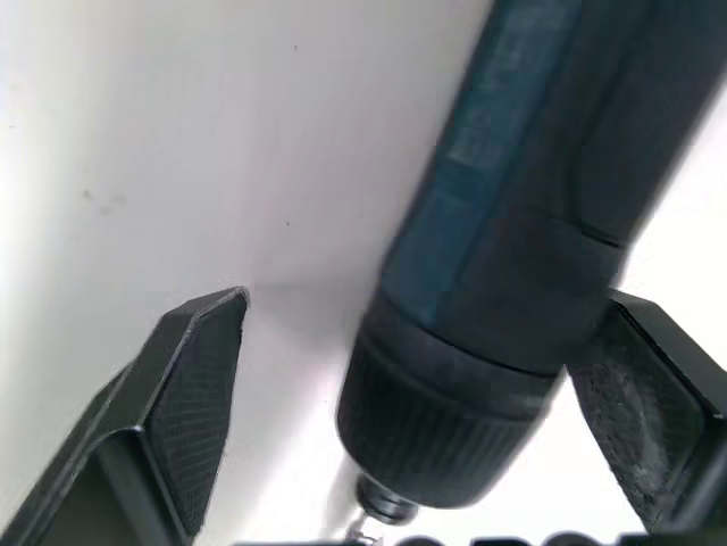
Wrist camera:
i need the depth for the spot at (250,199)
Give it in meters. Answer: 0.100m
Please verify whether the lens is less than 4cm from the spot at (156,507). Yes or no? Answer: no
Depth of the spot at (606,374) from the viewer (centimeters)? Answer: 8.0cm
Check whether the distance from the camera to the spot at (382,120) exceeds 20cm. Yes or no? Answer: no
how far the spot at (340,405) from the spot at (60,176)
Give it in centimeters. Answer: 8.3cm
